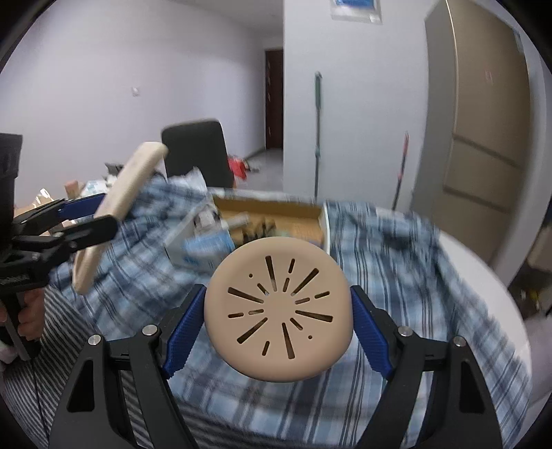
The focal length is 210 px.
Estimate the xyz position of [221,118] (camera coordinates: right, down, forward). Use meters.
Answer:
(-0.737, -1.542, 2.577)

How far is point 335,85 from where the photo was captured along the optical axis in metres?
1.062

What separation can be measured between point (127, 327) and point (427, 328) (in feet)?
1.308

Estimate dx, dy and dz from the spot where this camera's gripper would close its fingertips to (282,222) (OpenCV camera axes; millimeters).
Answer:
(14, -53, 294)

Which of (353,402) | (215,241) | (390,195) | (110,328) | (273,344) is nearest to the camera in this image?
(273,344)

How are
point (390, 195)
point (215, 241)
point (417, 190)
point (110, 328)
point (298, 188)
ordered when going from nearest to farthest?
point (110, 328)
point (215, 241)
point (417, 190)
point (390, 195)
point (298, 188)

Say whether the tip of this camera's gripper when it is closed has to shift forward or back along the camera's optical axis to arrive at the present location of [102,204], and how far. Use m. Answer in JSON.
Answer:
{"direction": "forward", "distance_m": 0.019}

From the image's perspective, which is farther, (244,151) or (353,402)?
(244,151)

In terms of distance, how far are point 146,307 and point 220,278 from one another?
219 mm

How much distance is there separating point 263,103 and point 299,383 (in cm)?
428.9

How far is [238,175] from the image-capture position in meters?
2.561

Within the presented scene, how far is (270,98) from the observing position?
355.8 cm

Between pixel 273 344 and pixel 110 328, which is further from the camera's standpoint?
pixel 110 328

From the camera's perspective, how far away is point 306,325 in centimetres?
9.4

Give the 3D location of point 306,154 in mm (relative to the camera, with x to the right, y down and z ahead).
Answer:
(213, -522, 1375)

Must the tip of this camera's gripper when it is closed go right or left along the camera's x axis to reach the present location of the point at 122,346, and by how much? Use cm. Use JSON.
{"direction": "left", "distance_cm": 6.4}

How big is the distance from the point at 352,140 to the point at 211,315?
138.8 centimetres

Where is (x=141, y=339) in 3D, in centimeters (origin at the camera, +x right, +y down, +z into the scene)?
(-5.3, 4.3, 6.3)

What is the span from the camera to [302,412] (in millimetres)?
145

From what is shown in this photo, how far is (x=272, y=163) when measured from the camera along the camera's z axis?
3378mm

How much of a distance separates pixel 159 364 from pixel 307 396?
170mm

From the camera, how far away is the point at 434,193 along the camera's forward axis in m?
0.835

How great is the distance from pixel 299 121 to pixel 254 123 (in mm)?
2555

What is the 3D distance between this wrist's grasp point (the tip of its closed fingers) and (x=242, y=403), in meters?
0.136

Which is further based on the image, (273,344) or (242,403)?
(242,403)

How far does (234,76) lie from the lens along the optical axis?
2.503 metres

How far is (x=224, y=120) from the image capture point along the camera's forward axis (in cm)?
266.6
